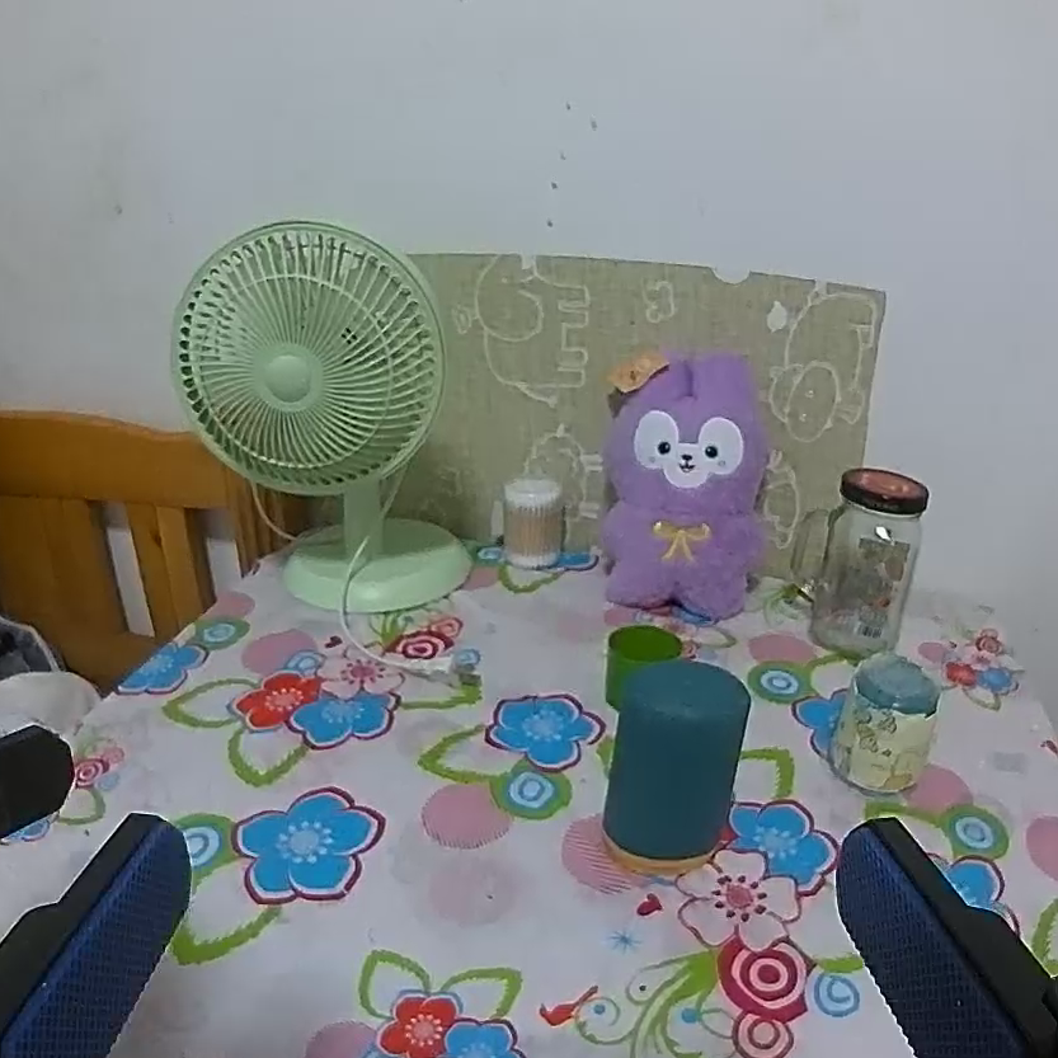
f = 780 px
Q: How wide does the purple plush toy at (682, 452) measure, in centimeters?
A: 12.7
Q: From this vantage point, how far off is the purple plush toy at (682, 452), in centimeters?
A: 62.4
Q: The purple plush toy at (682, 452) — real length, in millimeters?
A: 215
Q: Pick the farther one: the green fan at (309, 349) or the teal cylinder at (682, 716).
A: green fan
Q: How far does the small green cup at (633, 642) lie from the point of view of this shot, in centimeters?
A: 53.4
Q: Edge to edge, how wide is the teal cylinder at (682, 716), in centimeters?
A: 6.2
